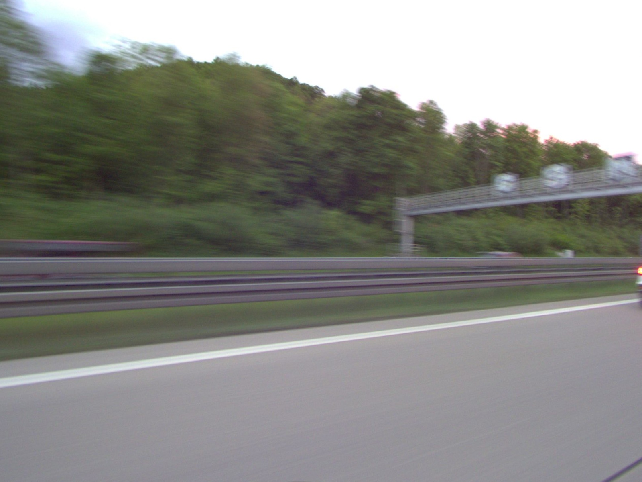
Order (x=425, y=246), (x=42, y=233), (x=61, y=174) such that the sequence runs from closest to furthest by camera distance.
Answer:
(x=42, y=233) < (x=61, y=174) < (x=425, y=246)

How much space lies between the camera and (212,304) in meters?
6.89

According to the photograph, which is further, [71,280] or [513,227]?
[513,227]

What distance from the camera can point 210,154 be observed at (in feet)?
150

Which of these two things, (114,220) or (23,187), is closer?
(114,220)

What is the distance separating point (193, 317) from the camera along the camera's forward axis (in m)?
6.78

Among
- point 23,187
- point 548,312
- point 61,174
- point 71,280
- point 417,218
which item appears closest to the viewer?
point 71,280

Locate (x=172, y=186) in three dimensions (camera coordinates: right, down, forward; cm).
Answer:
(-1447, -509, 3775)

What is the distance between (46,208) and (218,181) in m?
14.9

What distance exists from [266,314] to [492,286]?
7550 mm

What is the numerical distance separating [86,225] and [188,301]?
2557 cm

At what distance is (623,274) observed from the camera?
28.4ft

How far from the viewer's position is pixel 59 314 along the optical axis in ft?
19.4

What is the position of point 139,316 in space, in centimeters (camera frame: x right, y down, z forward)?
(-303, 120, 645)

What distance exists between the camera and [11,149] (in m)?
34.0

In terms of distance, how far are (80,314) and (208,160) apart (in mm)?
43912

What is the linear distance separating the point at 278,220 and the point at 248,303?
33.4m

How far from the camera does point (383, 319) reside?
7.73 m

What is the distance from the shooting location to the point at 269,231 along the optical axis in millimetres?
36241

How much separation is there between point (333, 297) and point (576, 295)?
8387 mm

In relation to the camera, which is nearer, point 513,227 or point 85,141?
point 85,141

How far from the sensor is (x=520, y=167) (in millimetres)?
81564

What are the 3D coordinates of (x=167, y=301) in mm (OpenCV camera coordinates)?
(-2422, 912, 6096)
